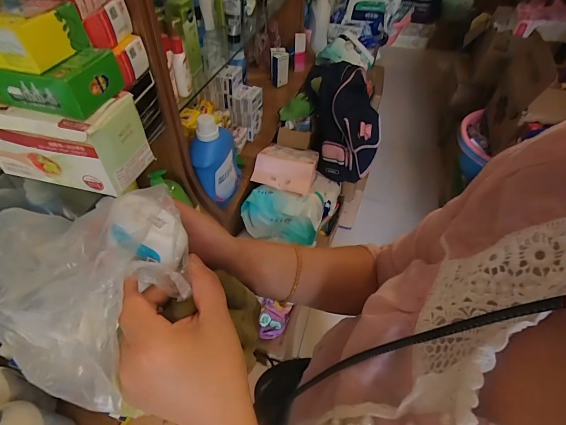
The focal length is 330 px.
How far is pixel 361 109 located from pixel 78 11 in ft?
3.196

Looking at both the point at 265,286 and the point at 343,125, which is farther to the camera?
the point at 343,125

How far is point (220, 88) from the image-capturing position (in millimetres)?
1184

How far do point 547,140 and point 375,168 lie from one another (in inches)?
79.57

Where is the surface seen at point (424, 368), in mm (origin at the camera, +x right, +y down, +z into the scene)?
(82, 90, 189)

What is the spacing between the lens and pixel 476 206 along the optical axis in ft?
0.734

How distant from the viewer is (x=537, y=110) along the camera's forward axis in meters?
1.583

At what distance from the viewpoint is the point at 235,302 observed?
278 mm

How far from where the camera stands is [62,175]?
566 millimetres

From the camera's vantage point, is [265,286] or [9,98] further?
[9,98]

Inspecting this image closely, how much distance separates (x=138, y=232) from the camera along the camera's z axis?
0.222m

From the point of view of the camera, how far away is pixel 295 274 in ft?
1.100

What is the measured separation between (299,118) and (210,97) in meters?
0.347

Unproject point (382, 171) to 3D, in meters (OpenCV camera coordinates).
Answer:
(0.657, -0.267, 2.142)

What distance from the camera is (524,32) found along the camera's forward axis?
63.90 inches

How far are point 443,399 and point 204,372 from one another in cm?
13.8

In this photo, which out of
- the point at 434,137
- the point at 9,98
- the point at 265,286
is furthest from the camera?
the point at 434,137

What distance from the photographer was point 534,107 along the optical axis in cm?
156.4

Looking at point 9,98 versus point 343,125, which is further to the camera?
point 343,125

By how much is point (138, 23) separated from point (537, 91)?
54.68 inches

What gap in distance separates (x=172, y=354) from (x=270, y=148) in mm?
1117

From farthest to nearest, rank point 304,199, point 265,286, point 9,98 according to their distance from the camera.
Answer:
point 304,199 → point 9,98 → point 265,286

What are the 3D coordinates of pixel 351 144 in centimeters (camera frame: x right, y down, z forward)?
(25.1, -24.8, 119.2)
